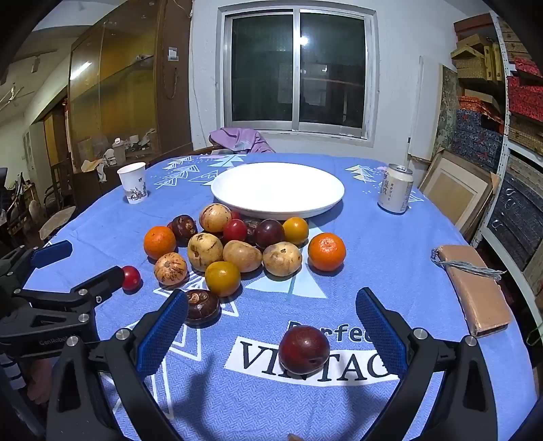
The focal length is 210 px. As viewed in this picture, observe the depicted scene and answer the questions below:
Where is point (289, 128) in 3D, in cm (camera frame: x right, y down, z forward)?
(12.9, -79.9, 148.0)

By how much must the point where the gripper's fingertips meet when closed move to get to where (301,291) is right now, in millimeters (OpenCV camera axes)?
(30, 29, 90)

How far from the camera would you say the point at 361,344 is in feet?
0.521

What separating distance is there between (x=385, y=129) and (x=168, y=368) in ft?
5.427

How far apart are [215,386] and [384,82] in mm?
1691

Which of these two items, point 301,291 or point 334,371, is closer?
point 334,371

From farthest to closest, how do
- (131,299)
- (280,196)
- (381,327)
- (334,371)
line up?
(280,196), (131,299), (334,371), (381,327)

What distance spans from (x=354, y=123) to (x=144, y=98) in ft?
5.018

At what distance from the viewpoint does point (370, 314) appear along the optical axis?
9.0 cm

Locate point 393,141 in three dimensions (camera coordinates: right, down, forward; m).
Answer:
(0.893, -0.661, 1.255)

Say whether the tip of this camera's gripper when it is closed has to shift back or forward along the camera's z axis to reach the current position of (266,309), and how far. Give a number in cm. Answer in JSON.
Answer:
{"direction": "forward", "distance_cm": 7.1}

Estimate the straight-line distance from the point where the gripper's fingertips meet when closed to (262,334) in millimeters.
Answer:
76

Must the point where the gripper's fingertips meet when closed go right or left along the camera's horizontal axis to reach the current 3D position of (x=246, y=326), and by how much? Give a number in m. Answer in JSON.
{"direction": "left", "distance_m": 0.027}

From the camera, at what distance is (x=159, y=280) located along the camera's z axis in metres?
0.207

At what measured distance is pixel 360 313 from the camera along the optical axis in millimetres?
102

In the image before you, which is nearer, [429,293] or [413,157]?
[429,293]

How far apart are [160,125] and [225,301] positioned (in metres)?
1.323

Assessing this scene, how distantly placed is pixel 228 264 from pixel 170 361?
0.372 ft

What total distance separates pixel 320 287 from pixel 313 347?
99mm

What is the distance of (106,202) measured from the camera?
0.408 metres

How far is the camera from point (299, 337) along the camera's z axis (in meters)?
0.137

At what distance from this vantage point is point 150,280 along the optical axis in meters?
0.226

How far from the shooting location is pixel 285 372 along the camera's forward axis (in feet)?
0.467

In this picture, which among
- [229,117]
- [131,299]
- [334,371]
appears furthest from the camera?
[229,117]

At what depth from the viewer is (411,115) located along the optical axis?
3.614ft

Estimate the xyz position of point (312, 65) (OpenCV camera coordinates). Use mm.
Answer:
(292, -1231, 1167)

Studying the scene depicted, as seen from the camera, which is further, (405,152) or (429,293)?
(405,152)
